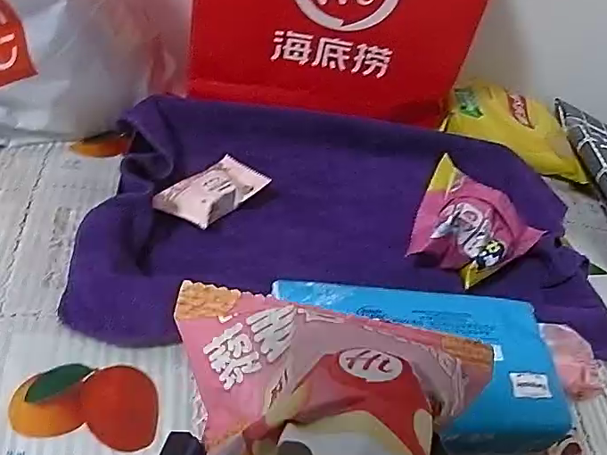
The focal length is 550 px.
### In image pixels, stepping by dx = x of the magenta packet @ <468, 224> minus x of the small pink packet @ <209, 193> moves you which way, left or right?
A: left B: right
B

### If a wiper moved leftward across the whole photo, which would it pass later, the small pink packet @ <209, 193> or the magenta packet @ <468, 224>?
A: the small pink packet B: the magenta packet
A

